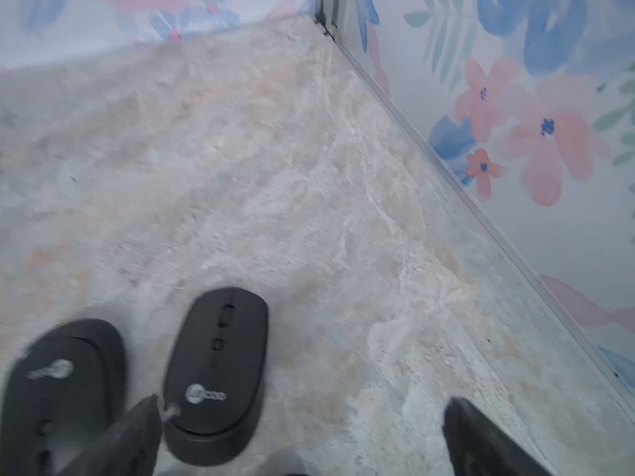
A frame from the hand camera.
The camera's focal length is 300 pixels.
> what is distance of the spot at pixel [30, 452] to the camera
0.167m
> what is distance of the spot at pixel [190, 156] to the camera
0.303m
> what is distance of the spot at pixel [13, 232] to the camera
0.247m
